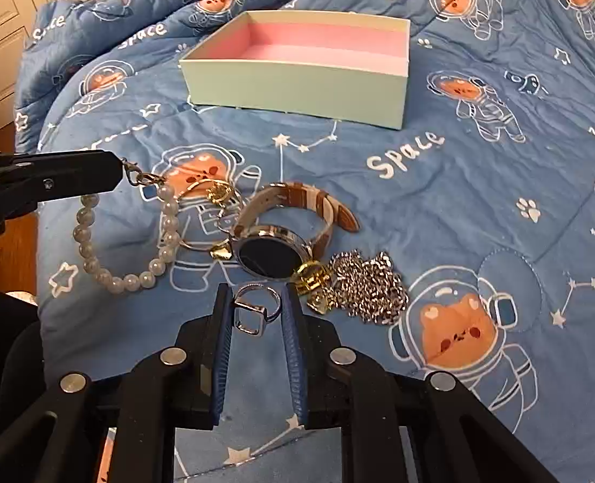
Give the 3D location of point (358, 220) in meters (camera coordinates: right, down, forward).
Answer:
(0.038, -0.012, 0.202)

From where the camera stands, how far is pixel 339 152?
23.6cm

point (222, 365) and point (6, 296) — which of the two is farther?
point (6, 296)

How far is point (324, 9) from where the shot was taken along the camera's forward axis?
373 mm

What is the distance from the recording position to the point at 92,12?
30.6cm

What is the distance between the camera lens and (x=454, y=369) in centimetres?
14.8

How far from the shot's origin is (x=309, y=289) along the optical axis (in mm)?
178

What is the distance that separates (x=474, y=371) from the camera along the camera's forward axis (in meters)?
0.146

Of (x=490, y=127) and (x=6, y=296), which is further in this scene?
(x=6, y=296)

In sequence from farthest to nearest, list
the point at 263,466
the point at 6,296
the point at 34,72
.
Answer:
1. the point at 34,72
2. the point at 6,296
3. the point at 263,466

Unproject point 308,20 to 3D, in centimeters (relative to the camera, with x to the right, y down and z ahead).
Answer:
(2.0, -25.2, 32.0)

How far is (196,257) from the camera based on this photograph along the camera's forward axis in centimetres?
18.8

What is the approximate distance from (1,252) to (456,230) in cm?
142.1

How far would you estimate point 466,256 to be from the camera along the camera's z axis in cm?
18.4

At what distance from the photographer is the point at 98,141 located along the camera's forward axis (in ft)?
0.854

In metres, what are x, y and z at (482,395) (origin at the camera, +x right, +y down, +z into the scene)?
(0.096, 0.080, 0.137)

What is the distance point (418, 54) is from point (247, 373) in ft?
1.207

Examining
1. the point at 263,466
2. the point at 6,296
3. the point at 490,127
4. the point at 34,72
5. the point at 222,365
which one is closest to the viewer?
the point at 222,365

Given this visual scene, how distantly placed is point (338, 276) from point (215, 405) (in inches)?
4.72

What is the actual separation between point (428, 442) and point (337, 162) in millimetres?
197

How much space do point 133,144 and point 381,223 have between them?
215mm

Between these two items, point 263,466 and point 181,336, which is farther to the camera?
point 263,466

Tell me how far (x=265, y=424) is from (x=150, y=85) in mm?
346
